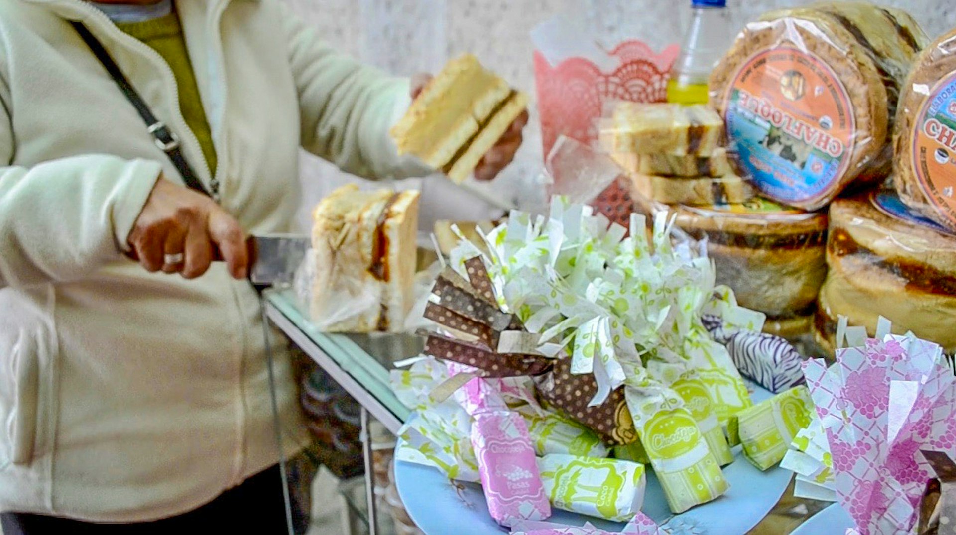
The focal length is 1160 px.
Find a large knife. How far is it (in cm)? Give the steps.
Position in the image: (270, 257)
Endpoints: (126, 255), (304, 255)
Span in the image = 304 − 126 = 178 px
Real span ≈ 16.9 cm
Depth = focal length × real span / span in the image = 1160 × 16.9 / 178 = 110.1 cm
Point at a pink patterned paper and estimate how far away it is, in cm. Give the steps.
Position in the image: (596, 88)
Endpoints: (540, 111), (676, 55)
Span in the image = √((676 − 540)² + (111 − 55)²) = 147 px
Real span ≈ 14.2 cm
Depth = focal length × real span / span in the image = 1160 × 14.2 / 147 = 112.1 cm
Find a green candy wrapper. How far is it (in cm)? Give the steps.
Position in the image: (676, 449)
Endpoints: (633, 387), (705, 502)
Span in the image = √((705 − 633)² + (502 − 387)²) = 136 px
Real span ≈ 8.6 cm
Depth = focal length × real span / span in the image = 1160 × 8.6 / 136 = 73.4 cm
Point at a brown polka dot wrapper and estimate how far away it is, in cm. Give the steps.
Position in the image: (486, 357)
Endpoints: (424, 345), (549, 370)
Span in the image = √((549 − 424)² + (370 − 345)²) = 127 px
Real span ≈ 8.1 cm
Depth = focal length × real span / span in the image = 1160 × 8.1 / 127 = 74.0 cm
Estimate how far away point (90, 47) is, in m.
1.078
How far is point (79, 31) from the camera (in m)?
1.073
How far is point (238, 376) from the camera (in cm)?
116.4
